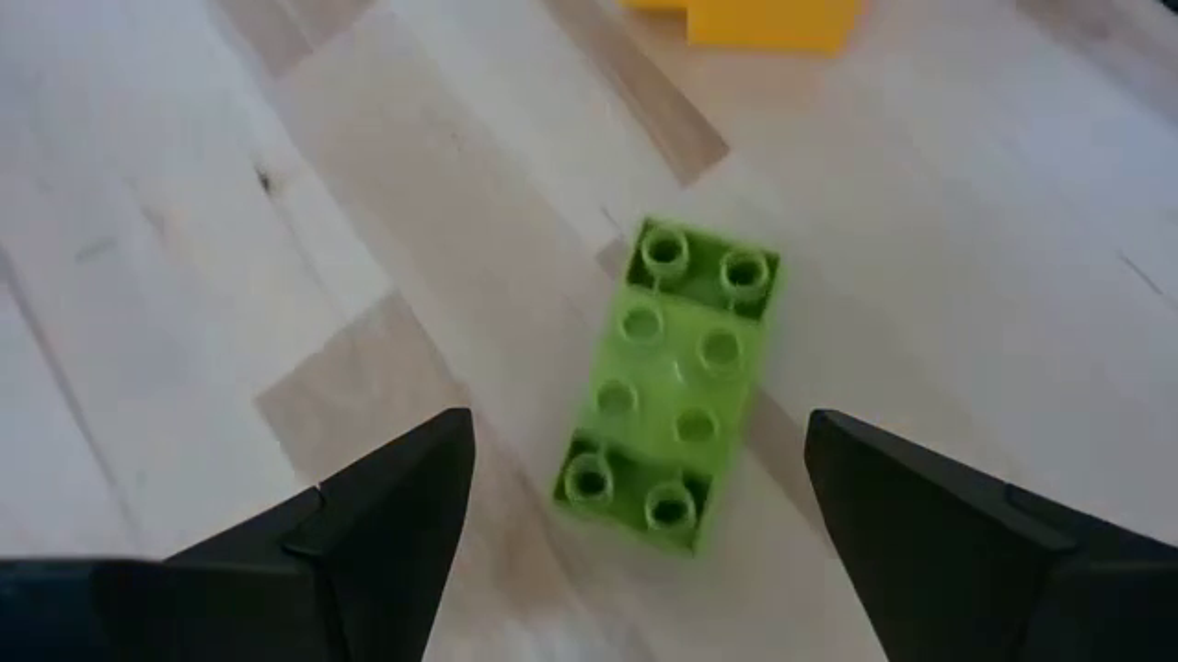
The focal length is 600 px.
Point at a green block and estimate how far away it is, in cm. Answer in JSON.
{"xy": [670, 383], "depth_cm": 12.1}
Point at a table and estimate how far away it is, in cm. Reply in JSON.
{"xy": [223, 239], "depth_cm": 16.2}
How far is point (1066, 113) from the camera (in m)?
0.141
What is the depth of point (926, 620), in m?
0.075
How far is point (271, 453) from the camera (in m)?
0.149
